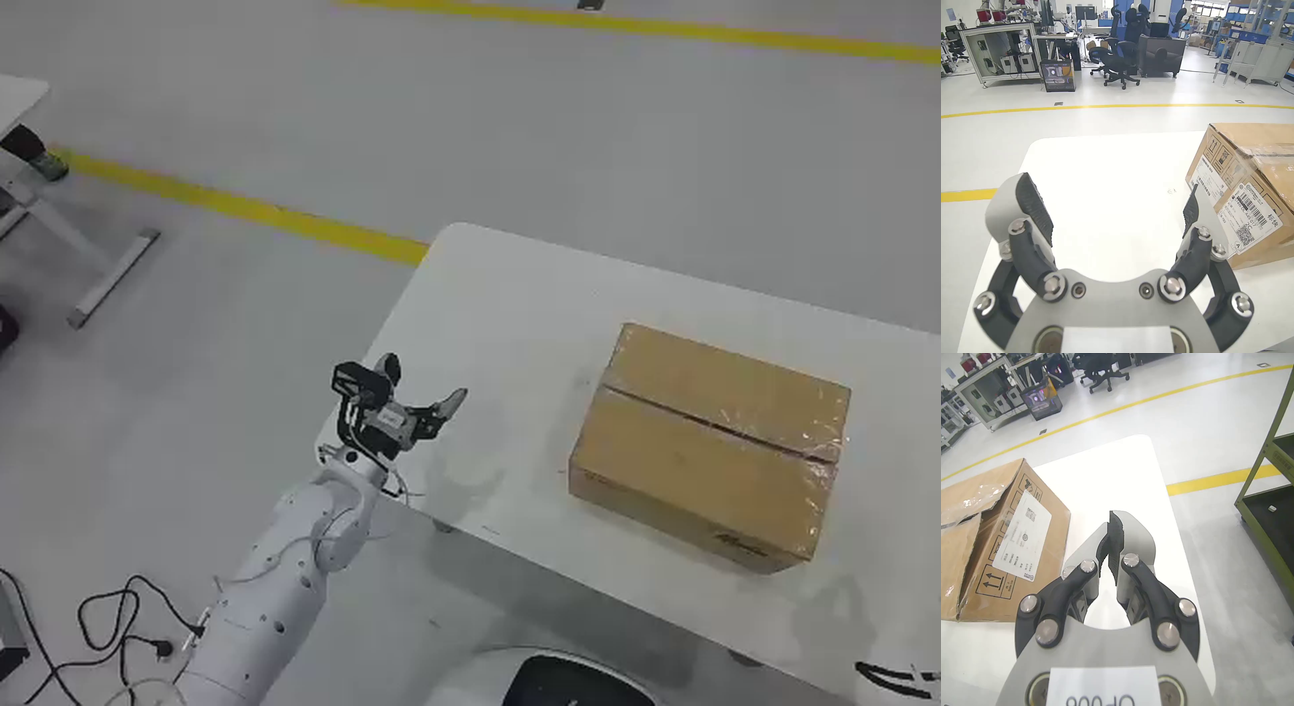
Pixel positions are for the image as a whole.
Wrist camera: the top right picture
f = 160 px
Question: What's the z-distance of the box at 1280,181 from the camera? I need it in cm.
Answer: 20.4 centimetres

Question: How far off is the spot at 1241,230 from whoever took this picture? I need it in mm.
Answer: 249 millimetres

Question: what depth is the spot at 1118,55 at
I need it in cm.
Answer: 266.7 centimetres

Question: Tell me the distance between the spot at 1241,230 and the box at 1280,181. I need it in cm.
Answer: 9.5 centimetres

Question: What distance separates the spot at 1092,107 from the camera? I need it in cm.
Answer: 219.2 centimetres

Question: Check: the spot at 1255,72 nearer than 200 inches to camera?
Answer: yes

